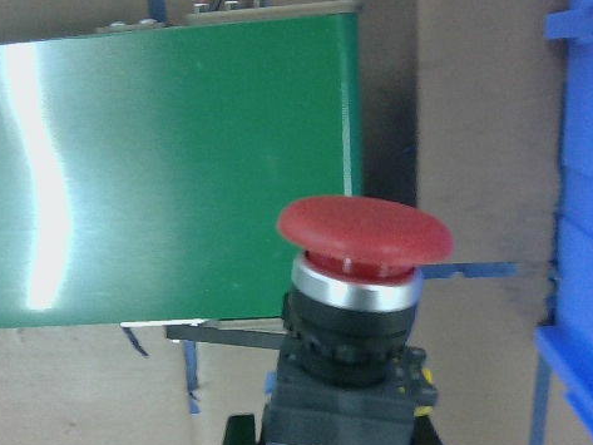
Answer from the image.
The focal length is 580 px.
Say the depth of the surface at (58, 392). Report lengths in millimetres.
411

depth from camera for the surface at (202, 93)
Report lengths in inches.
11.1

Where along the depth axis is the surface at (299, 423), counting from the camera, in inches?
5.3

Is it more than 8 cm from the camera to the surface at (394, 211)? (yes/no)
Yes

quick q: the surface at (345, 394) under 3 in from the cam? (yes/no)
No

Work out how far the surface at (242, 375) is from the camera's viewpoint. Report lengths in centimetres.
40.2

